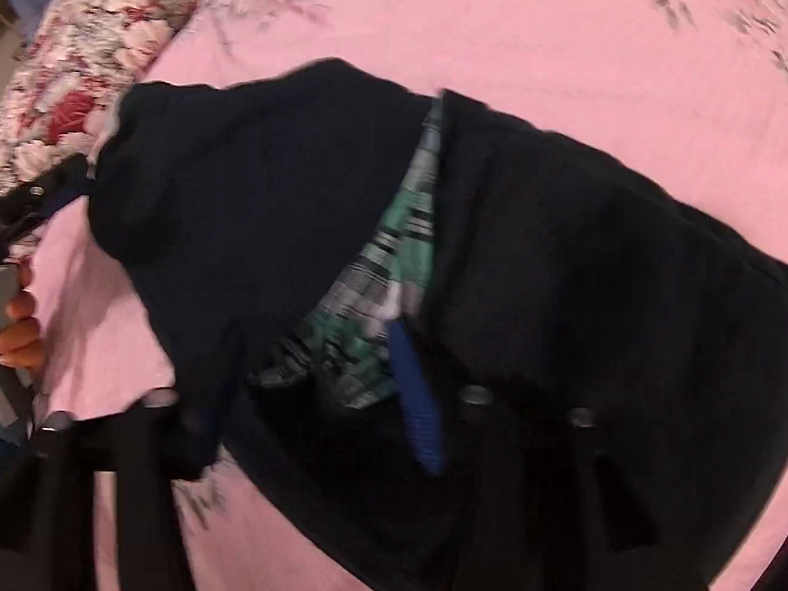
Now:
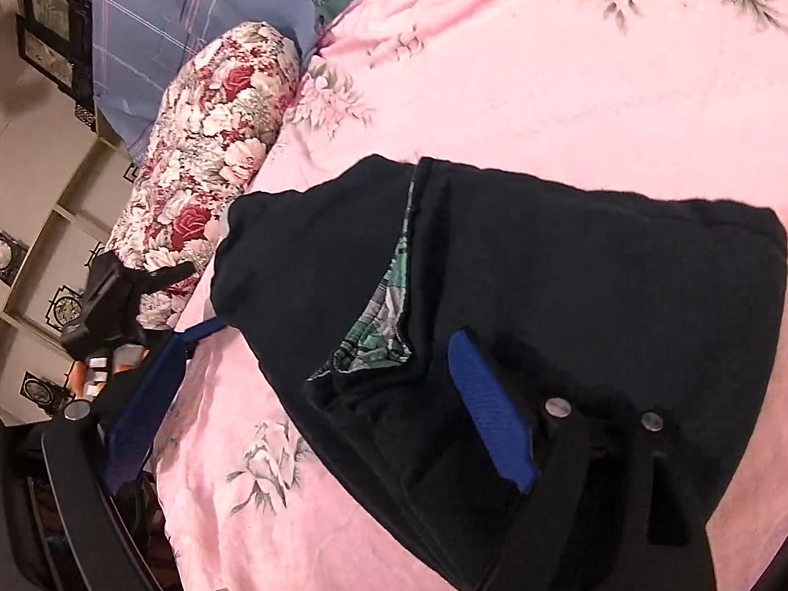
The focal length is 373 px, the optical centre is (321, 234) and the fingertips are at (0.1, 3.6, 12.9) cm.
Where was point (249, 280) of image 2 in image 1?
[137, 194]
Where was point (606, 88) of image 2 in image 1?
[654, 79]
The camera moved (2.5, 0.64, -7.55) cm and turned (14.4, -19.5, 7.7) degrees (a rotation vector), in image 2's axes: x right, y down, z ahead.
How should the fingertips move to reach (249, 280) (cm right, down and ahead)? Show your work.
Same point in image 1: (137, 194)
Lens distortion: too large to triangulate
Depth ≈ 33.1 cm
Right of the camera ≈ -6.5 cm
Down from the camera ≈ 4.2 cm
From the fingertips = (right, down, depth) - fingertips = (-6.5, 4.2, 33.1) - (0.1, 3.6, 12.9) = (-6.6, 0.6, 20.2) cm
Would the fingertips close on that exact spot? no
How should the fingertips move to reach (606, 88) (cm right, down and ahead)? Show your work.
Same point in image 1: (654, 79)
Lens distortion: too large to triangulate
Depth ≈ 14.5 cm
Right of the camera ≈ 15.4 cm
Down from the camera ≈ -7.8 cm
From the fingertips = (right, down, depth) - fingertips = (15.4, -7.8, 14.5) - (0.1, 3.6, 12.9) = (15.3, -11.4, 1.6) cm
Would the fingertips close on that exact spot? no
